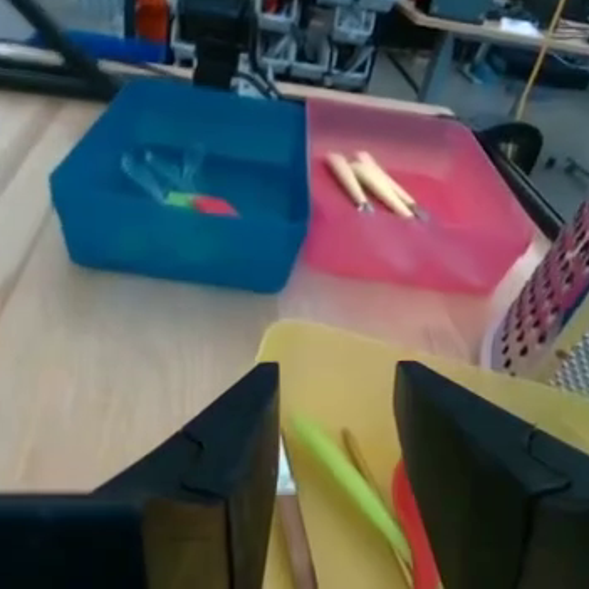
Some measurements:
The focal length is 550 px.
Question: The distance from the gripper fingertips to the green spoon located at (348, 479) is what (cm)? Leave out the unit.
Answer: 19.0

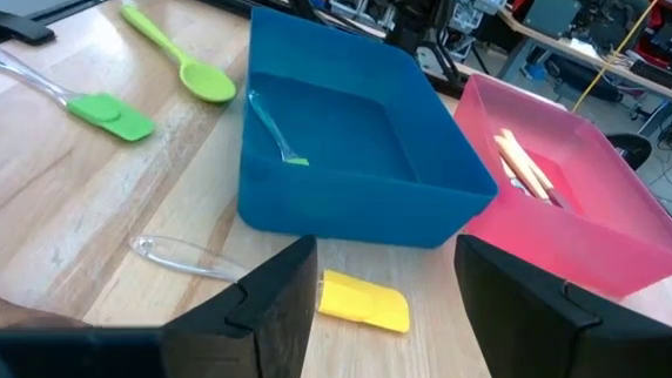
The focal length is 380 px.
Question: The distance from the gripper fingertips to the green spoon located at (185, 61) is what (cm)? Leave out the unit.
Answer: 33.3

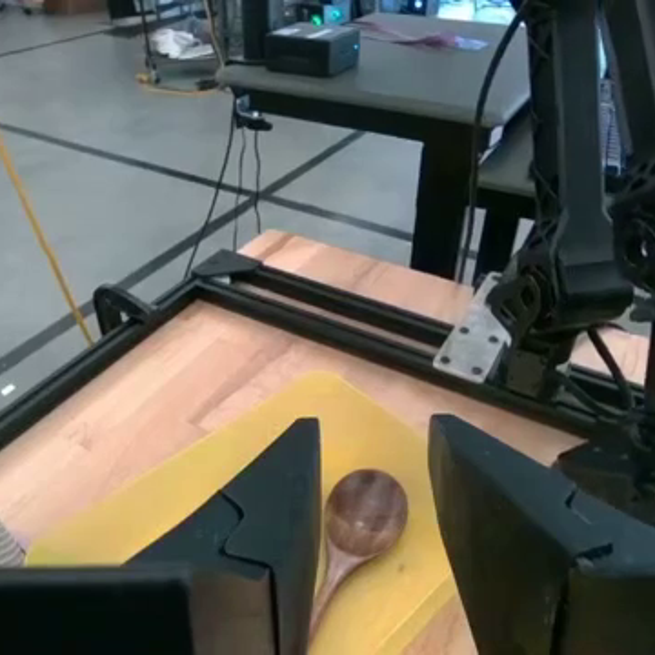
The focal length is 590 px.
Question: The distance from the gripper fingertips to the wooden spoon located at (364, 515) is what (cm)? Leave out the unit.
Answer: 32.8

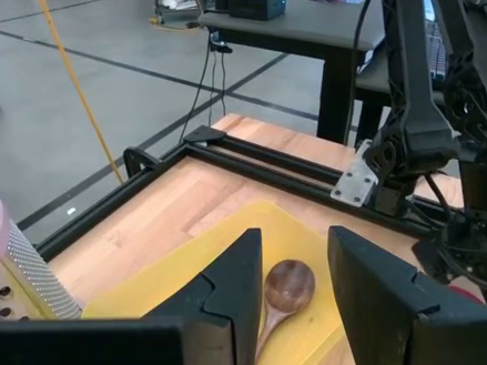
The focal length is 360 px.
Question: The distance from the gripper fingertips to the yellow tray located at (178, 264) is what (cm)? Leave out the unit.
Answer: 33.5

